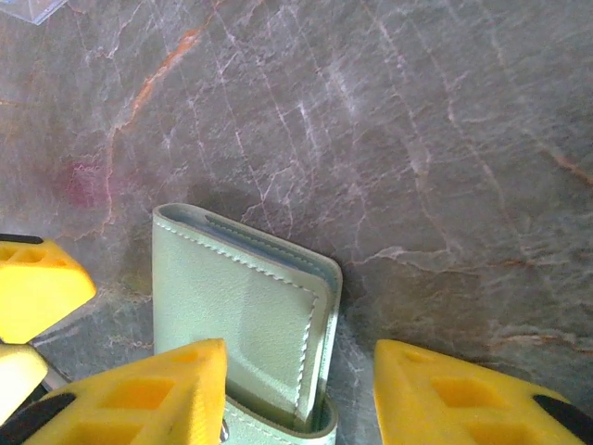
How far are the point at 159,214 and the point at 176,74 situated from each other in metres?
0.053

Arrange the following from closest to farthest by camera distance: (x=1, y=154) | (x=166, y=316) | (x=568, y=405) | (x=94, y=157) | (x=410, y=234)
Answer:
(x=568, y=405) < (x=410, y=234) < (x=166, y=316) < (x=94, y=157) < (x=1, y=154)

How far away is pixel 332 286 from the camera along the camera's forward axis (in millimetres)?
93

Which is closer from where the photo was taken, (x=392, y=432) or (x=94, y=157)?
(x=392, y=432)

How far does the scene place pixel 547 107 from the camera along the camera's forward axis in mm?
64

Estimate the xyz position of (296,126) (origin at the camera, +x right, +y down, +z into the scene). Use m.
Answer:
(-0.001, -0.026, 0.100)

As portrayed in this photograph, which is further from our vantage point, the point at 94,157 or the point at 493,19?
the point at 94,157

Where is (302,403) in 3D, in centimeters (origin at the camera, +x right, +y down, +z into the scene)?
(0.1, 4.6, 9.1)

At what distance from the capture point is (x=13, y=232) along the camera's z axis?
0.308 metres

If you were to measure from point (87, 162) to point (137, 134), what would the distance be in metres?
0.058

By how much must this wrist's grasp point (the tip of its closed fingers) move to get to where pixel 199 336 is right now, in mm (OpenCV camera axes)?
(-31, 1, 18)

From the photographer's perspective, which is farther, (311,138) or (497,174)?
(311,138)

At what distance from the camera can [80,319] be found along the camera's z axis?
0.232 meters

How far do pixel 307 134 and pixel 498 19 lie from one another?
0.049 m

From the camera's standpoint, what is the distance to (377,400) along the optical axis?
0.090 metres

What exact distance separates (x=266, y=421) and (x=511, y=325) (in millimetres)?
64

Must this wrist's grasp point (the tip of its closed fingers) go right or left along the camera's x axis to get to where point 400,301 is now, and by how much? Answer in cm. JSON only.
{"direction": "right", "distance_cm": 2.4}

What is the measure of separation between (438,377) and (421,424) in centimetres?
1.2

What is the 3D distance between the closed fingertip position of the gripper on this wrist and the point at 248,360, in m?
0.015

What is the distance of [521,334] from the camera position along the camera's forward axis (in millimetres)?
71

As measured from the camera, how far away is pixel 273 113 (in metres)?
0.104

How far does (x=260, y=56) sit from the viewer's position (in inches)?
4.12

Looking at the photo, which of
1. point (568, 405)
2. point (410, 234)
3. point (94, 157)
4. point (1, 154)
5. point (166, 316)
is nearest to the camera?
point (568, 405)

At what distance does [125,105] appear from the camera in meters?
0.158

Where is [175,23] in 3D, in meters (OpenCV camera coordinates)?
(-0.044, -0.070, 0.128)

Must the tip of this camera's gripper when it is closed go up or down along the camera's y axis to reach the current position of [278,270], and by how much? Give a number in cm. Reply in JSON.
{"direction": "up", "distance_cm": 2.3}

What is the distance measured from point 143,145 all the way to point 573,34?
0.476 feet
